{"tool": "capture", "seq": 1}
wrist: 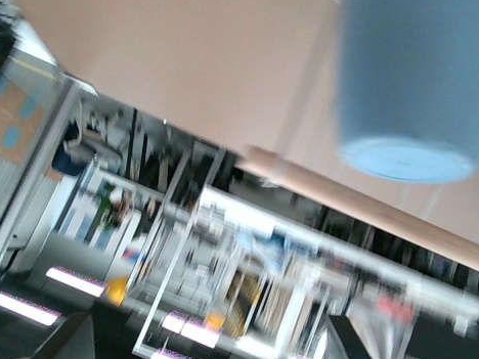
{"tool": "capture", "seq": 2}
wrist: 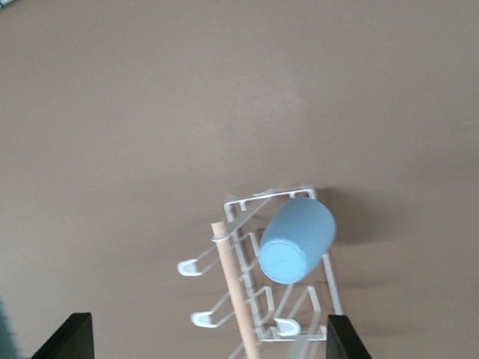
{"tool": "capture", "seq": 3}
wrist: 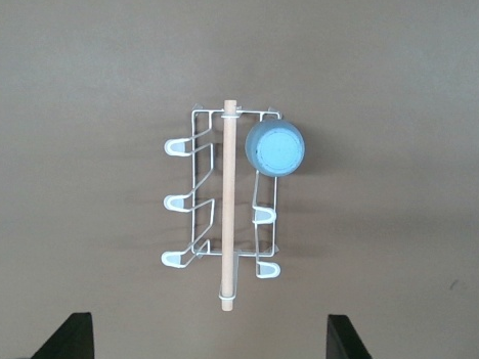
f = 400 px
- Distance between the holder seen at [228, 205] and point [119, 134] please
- 0.262 metres.
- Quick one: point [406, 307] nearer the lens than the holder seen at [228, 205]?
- No.
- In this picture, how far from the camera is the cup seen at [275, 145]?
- 0.451 metres.
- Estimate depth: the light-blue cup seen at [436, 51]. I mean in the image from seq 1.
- 0.138 metres.
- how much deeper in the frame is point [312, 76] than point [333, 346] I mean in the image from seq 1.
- 0.319 metres.
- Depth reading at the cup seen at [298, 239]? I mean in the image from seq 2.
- 0.406 metres.
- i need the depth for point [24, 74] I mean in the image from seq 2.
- 0.698 metres.
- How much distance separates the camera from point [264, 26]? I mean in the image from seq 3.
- 0.583 metres.
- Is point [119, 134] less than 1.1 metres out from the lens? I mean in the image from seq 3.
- Yes.
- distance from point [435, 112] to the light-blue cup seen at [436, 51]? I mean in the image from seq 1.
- 0.022 metres.
